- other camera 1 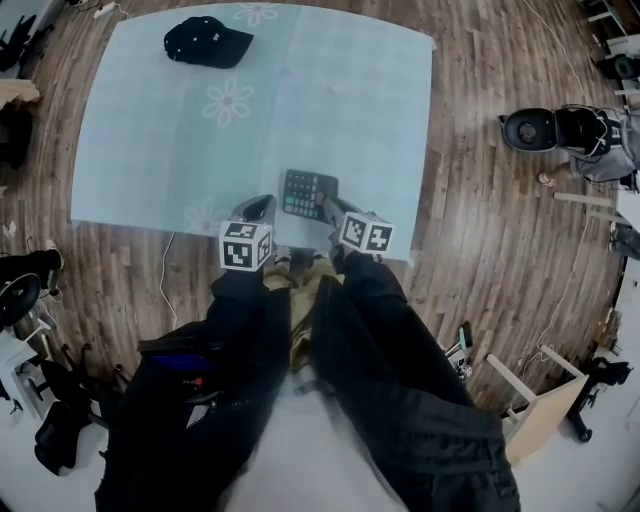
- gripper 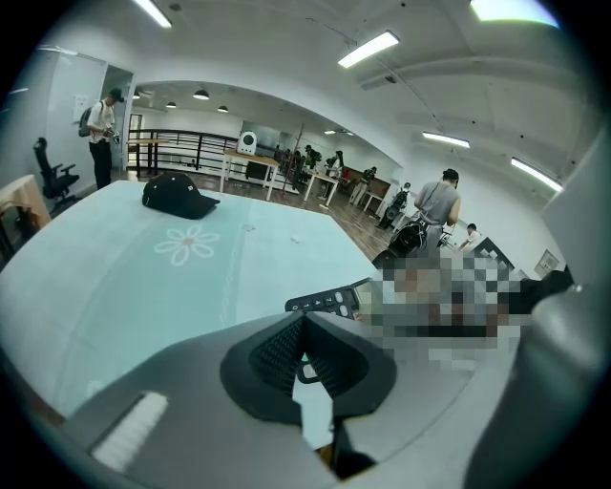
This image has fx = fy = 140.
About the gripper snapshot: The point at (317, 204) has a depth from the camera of 3.60m.
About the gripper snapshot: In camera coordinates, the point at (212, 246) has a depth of 0.33m.
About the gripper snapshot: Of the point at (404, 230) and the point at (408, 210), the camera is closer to the point at (404, 230).
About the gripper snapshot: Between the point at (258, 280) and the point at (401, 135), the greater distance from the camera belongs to the point at (401, 135).
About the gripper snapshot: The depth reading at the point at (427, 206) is 1.32m.
